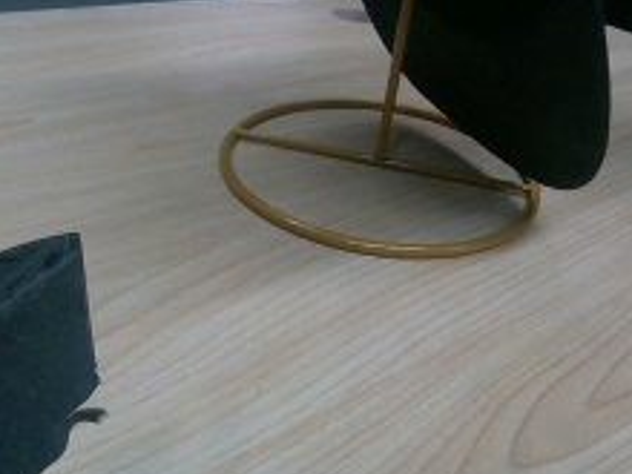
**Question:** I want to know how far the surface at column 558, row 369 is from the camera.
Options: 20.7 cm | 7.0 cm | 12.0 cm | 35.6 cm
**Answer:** 20.7 cm

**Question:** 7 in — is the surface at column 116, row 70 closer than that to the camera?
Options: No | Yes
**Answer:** No

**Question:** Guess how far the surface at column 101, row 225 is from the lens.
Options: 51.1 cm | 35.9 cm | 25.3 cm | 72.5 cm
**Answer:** 25.3 cm

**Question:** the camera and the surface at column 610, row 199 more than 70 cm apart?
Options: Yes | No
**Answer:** No

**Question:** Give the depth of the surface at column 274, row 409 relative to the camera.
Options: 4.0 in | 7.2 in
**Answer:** 7.2 in

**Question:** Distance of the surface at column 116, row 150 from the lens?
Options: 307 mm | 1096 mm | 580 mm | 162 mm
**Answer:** 307 mm

